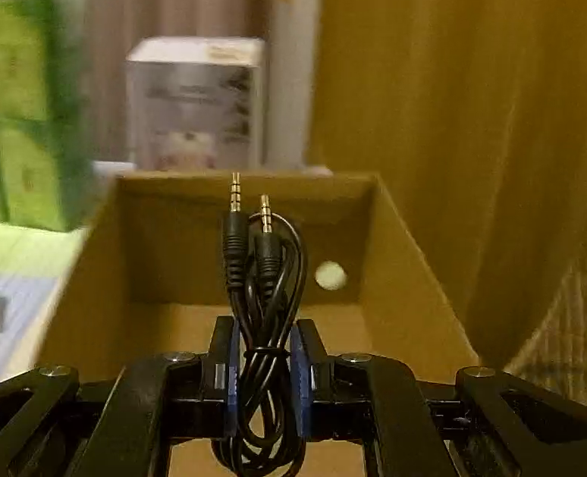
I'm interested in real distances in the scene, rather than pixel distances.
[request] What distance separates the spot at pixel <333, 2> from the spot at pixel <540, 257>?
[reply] 54.1 centimetres
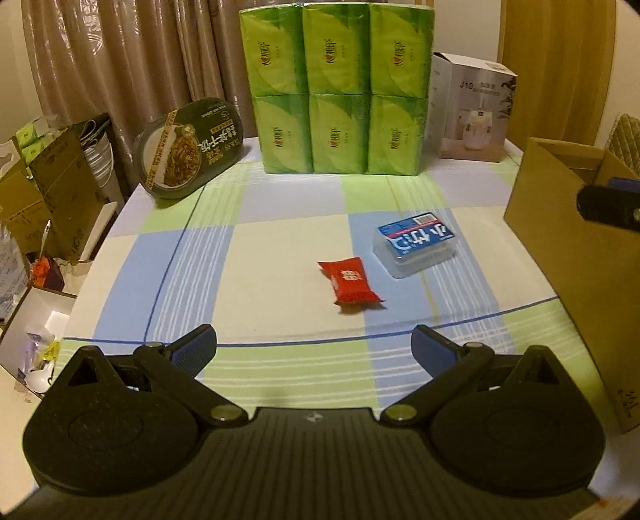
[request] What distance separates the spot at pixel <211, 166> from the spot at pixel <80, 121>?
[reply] 138.9 centimetres
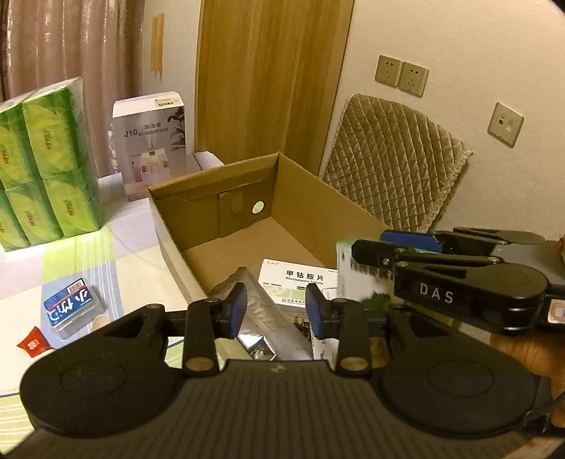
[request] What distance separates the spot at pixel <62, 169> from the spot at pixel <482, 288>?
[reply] 47.5 centimetres
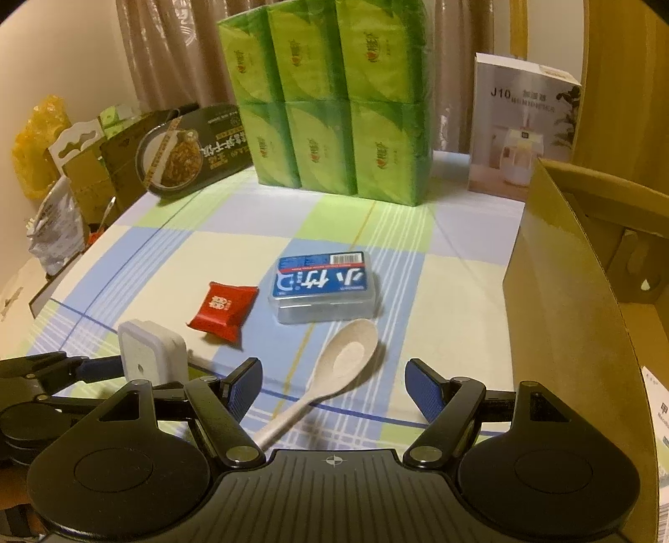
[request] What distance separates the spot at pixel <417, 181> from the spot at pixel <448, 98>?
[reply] 98.5 centimetres
